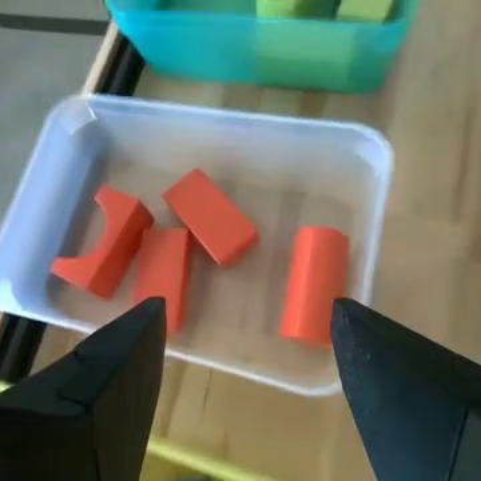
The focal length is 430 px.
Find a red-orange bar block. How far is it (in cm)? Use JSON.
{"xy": [165, 267], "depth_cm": 25.1}
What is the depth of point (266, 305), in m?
0.25
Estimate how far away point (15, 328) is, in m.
0.27
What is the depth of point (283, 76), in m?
0.28
